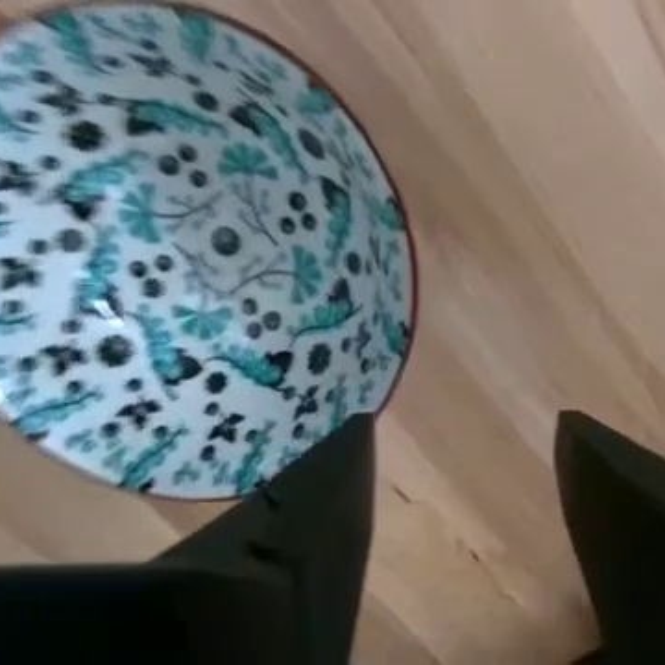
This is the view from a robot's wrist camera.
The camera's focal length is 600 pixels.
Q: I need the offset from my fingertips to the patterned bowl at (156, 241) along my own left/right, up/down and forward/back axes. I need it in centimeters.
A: 8.7 centimetres left, 2.0 centimetres up, 7.8 centimetres forward.
